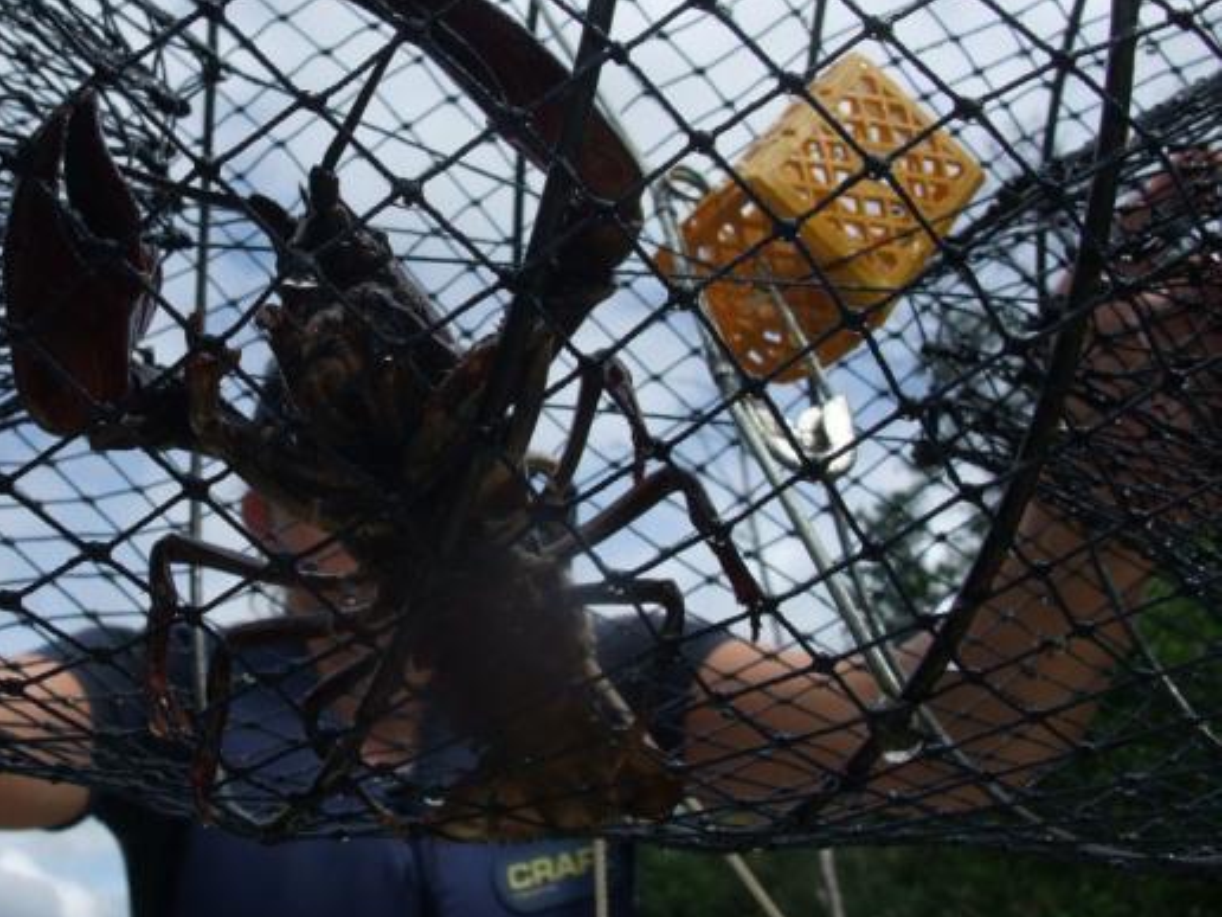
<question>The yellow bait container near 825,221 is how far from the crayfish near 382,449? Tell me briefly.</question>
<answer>Roughly 10.8 cm.</answer>
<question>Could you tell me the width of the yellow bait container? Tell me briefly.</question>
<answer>It measures about 4.1 cm.</answer>
